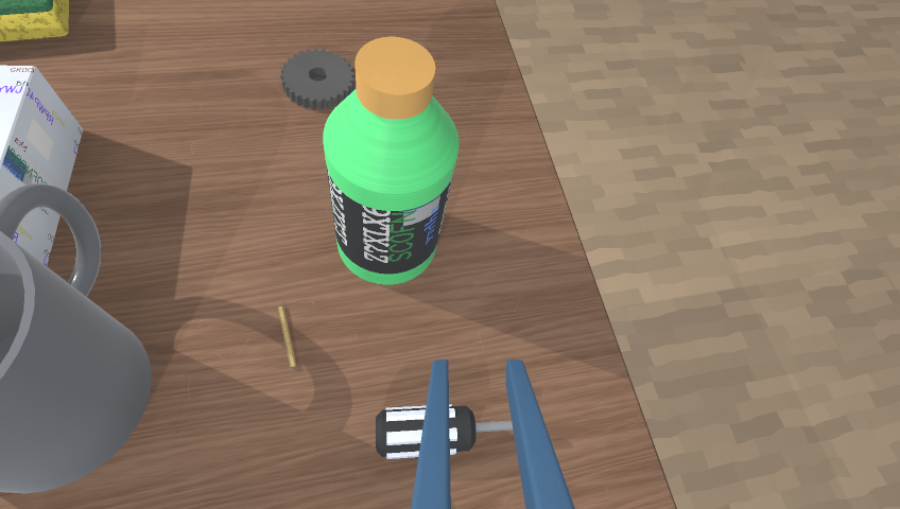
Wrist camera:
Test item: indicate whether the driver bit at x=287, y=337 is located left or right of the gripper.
I'm going with left.
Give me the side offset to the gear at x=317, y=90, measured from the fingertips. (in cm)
That's 9.4 cm to the left.
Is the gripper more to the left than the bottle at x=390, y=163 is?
No.
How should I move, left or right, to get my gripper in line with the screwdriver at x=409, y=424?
I'd say left.
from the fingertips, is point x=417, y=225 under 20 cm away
Yes.
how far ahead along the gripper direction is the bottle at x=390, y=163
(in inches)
Roughly 3.5 in ahead of the tips.
